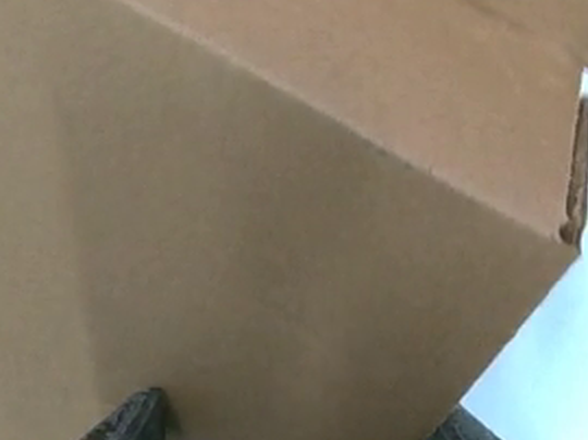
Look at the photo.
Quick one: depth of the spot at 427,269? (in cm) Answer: 11.8 centimetres.
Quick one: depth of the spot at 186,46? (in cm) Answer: 11.2 centimetres.
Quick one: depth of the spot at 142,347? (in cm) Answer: 13.7 centimetres.
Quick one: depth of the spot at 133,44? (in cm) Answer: 11.4 centimetres.
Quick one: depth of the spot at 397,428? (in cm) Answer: 12.8 centimetres.
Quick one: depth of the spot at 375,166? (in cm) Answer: 11.3 centimetres.
